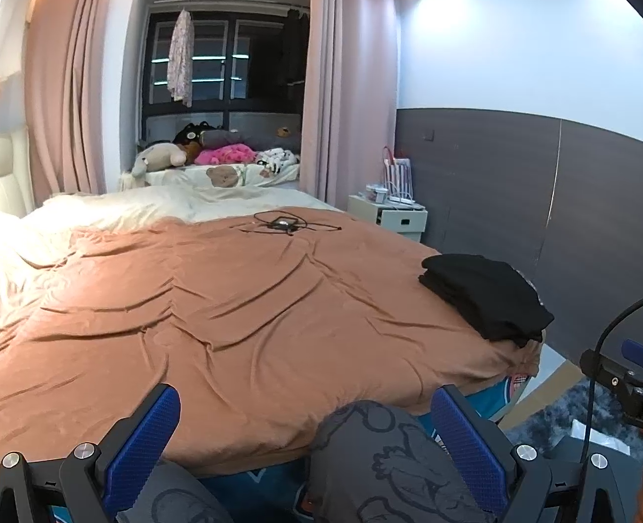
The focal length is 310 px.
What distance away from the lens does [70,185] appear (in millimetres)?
1276

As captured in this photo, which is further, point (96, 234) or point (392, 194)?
point (392, 194)

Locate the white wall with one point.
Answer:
[522,42]

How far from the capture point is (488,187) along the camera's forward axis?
4.873ft

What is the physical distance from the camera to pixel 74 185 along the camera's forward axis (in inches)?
51.05

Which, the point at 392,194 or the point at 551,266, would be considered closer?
the point at 551,266

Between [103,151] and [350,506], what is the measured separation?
6.442 feet

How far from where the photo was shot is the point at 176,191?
1.341 metres

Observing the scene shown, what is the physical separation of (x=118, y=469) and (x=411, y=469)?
264mm

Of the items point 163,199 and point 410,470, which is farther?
point 163,199

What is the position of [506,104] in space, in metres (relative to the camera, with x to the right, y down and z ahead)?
(0.993, -0.863, 1.267)

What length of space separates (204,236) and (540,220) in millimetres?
1480

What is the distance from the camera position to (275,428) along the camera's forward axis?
1.064 feet

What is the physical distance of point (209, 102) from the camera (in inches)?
88.83

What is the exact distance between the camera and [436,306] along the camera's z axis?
627mm

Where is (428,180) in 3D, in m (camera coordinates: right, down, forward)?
(0.706, -0.541, 1.888)

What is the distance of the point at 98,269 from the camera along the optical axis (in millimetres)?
699

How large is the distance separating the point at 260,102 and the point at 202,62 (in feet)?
2.184
